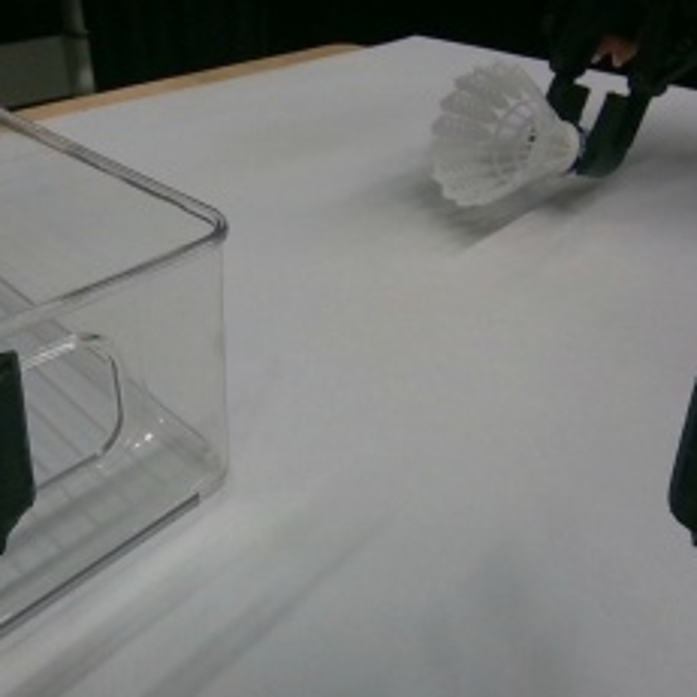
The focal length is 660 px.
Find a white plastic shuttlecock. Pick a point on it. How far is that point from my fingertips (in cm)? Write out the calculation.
Where the fingertips would meet: pixel (348, 368), depth ≈ 11.2 cm
White plastic shuttlecock: pixel (505, 146), depth ≈ 31.5 cm
Forward = object depth - fingertip depth = 31.5 - 11.2 = 20.3 cm
Right of the fingertips ≈ 9.4 cm
Down from the fingertips ≈ -10.3 cm
Total distance = sqrt(forward^2 + right^2 + down^2) = sqrt(20.3^2 + 9.4^2 + (-10.3)^2) = 24.6 cm
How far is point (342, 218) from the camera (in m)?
0.33
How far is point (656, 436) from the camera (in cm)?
20.9
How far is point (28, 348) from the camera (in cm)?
11.6
